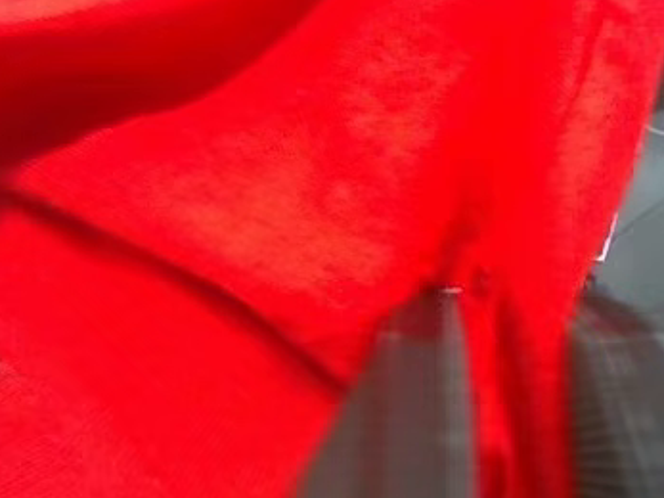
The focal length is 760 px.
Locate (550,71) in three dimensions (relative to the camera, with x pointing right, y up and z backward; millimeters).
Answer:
(24, 19, -81)

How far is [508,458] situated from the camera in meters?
0.079

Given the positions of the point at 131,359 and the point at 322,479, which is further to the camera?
the point at 131,359

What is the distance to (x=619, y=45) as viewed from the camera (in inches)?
3.17

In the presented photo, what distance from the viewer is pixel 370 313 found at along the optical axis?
0.094 m

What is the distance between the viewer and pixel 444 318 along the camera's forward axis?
0.257ft

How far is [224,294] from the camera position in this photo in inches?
3.94

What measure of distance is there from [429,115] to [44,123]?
0.052 meters

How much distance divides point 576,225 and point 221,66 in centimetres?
5.3

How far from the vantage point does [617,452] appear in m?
0.063

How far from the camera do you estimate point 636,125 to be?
3.20 inches

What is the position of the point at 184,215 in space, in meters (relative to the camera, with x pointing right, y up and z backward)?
(-0.019, 0.004, -0.102)

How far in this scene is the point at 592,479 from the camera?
2.68 inches

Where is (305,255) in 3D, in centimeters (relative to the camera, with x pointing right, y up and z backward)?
(-0.3, -0.1, -9.7)

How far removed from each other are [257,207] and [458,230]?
1.04 inches

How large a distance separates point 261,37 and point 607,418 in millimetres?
67

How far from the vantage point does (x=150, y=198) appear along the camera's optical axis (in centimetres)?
10.3

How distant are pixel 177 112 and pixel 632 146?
0.197 feet

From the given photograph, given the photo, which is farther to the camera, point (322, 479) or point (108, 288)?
point (108, 288)

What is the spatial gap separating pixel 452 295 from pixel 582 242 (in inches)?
0.66
